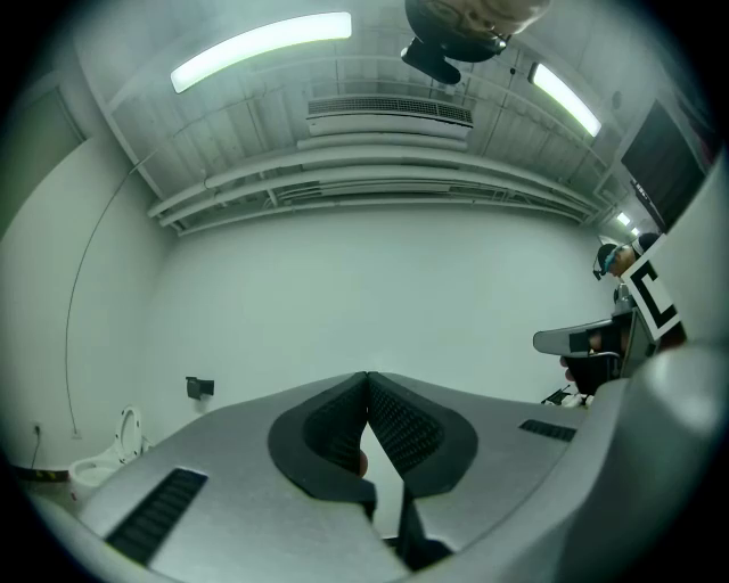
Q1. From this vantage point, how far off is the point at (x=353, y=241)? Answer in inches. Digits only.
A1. 55.1

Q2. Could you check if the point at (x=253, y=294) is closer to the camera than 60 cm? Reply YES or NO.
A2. NO

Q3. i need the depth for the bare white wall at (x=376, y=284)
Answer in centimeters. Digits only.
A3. 121.5

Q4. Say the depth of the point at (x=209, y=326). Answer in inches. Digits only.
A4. 43.0

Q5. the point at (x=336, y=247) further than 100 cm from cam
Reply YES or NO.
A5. YES

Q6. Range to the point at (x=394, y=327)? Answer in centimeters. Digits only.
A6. 107.1

